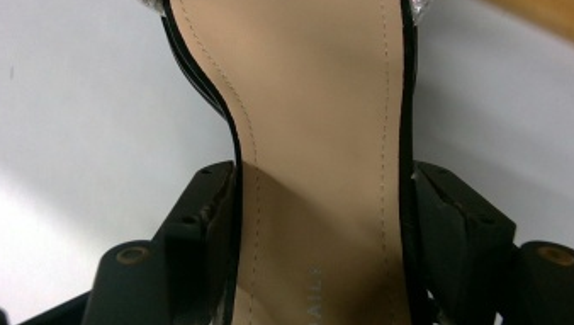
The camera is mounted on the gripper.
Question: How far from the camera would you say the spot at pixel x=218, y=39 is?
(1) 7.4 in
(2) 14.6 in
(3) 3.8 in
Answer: 3

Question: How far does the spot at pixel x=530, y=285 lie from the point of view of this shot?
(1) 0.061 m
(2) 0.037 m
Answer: 1

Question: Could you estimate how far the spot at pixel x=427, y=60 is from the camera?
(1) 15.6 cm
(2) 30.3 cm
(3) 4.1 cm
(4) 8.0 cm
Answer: 1

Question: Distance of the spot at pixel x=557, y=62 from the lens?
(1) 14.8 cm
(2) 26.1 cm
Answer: 1

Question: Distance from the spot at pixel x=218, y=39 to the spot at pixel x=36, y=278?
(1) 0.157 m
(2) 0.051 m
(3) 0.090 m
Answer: 1

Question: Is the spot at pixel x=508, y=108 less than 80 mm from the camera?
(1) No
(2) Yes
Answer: 1

